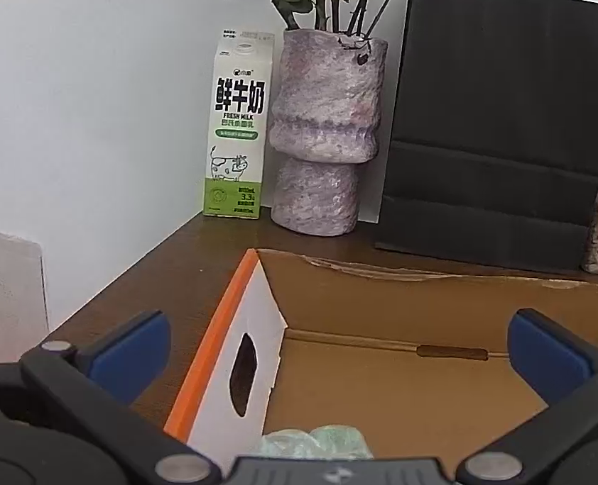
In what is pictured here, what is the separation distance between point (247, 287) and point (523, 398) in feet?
0.698

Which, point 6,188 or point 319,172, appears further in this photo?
point 6,188

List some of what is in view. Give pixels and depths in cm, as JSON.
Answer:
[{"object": "cardboard box", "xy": [452, 284], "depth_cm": 39.1}]

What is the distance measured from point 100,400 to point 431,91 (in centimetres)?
54.9

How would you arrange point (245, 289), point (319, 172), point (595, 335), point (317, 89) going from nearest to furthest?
1. point (245, 289)
2. point (595, 335)
3. point (317, 89)
4. point (319, 172)

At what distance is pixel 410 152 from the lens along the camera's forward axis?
583 millimetres

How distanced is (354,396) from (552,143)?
1.256ft

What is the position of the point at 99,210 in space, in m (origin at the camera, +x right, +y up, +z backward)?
(-0.325, 0.046, -0.824)

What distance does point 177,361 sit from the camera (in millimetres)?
368

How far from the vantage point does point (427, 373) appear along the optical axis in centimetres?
38.0

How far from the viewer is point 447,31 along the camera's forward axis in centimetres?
54.1

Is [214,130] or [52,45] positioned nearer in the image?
[214,130]

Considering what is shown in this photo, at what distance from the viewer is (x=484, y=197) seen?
0.583 m

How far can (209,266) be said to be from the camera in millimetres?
529

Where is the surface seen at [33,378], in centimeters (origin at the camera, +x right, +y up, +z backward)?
(-4.8, -2.5, -8.5)

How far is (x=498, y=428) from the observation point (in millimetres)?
321

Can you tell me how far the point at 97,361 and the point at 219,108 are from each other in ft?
1.822

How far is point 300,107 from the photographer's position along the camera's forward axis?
0.586 m
